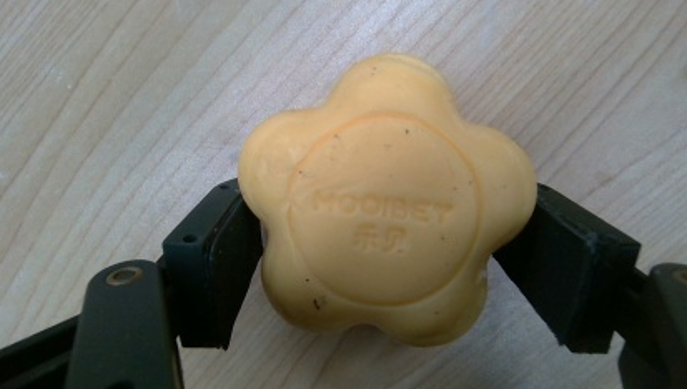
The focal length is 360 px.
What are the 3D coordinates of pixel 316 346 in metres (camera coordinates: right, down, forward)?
(-0.008, 0.047, 0.111)

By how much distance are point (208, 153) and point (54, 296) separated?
71mm

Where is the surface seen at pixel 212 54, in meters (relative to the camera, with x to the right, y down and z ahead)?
(-0.038, -0.040, 0.103)

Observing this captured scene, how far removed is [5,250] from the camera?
0.12m

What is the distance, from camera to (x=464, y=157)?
6.1 cm

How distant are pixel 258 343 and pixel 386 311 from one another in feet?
0.21

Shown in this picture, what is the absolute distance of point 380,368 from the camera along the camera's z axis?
4.35 inches

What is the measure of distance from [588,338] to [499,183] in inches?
1.30

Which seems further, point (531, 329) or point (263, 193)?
point (531, 329)

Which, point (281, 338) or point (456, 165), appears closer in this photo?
point (456, 165)

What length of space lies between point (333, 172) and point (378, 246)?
0.01 meters

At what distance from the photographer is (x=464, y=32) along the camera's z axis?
0.320 ft

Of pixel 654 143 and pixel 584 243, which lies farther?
pixel 654 143

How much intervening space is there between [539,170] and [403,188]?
0.06 metres

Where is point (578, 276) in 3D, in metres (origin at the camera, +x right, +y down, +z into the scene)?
(0.041, 0.015, 0.064)

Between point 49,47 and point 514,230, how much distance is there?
0.14m

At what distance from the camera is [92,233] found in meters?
0.11

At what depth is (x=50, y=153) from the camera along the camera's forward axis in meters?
0.11

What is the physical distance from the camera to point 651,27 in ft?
0.31

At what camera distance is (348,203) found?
60 millimetres

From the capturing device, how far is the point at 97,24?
0.10m
